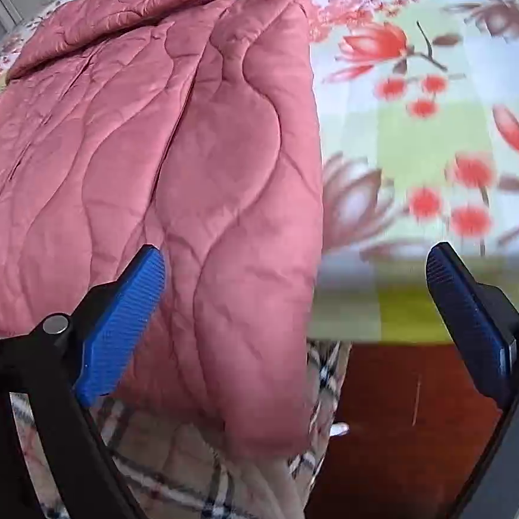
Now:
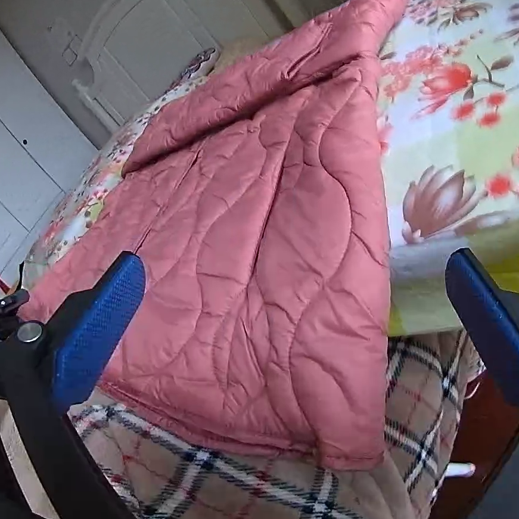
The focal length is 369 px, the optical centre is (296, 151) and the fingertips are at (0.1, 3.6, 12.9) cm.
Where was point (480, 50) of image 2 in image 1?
[422, 16]
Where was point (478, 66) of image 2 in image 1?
[417, 35]
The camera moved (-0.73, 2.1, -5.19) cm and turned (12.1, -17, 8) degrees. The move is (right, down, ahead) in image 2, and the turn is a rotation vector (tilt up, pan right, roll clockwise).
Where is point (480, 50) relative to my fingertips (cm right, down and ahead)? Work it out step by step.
Match in image 1: (422, 16)
Lens distortion: too large to triangulate
Estimated depth ≈ 26.7 cm
Right of the camera ≈ 15.1 cm
Down from the camera ≈ -8.3 cm
From the fingertips = (right, down, depth) - fingertips = (15.1, -8.3, 26.7) - (0.1, 3.6, 12.9) = (15.0, -11.9, 13.8) cm
Between the fingers? no
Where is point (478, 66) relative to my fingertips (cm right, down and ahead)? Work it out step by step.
Match in image 1: (417, 35)
Lens distortion: too large to triangulate
Estimated depth ≈ 25.3 cm
Right of the camera ≈ 14.0 cm
Down from the camera ≈ -6.5 cm
From the fingertips = (right, down, depth) - fingertips = (14.0, -6.5, 25.3) - (0.1, 3.6, 12.9) = (13.9, -10.1, 12.4) cm
Between the fingers? no
